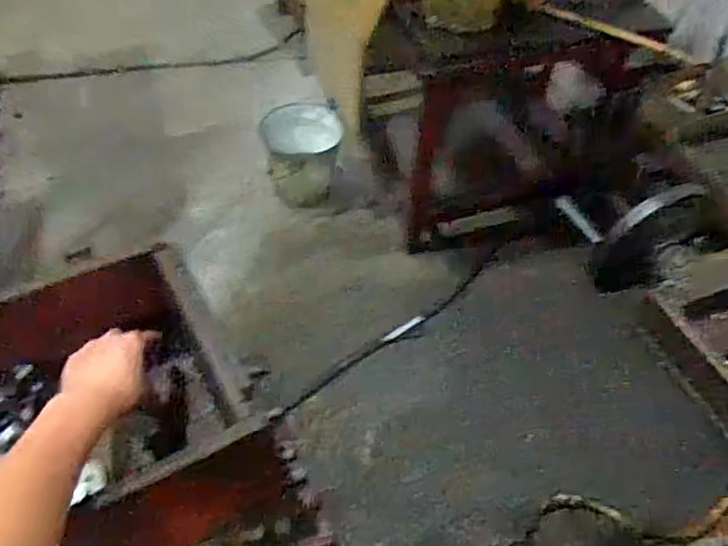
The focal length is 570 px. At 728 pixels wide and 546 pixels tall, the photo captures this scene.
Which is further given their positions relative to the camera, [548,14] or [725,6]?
[725,6]

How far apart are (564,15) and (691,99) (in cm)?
36.7

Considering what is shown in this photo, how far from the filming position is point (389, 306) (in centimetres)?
171.8

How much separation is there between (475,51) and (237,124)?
1.213 meters

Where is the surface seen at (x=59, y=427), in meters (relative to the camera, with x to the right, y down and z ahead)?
(-0.226, 0.115, 0.426)

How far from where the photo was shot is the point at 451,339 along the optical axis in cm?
151.1

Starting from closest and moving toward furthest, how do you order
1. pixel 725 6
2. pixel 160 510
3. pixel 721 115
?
1. pixel 160 510
2. pixel 721 115
3. pixel 725 6

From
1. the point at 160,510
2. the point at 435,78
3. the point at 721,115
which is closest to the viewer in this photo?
the point at 160,510

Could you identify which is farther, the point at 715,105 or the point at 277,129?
the point at 277,129

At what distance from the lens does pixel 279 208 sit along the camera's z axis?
2010 mm

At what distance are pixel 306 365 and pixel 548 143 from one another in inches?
36.43

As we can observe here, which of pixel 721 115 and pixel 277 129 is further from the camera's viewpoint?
pixel 277 129

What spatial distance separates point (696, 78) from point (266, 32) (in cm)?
176.9

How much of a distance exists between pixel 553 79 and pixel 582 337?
26.68 inches

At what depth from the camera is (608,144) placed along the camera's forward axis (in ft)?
5.026

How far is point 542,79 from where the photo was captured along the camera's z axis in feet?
4.938

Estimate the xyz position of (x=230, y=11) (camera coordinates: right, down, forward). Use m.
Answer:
(-0.542, -1.063, 2.330)

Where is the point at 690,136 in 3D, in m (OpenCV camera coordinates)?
(0.798, -0.333, 1.403)

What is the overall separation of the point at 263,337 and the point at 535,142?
37.19 inches

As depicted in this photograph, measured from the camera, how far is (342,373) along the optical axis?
1484 millimetres

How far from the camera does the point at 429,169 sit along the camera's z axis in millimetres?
1697

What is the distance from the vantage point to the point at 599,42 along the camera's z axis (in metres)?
1.406

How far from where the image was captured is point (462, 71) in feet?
5.029
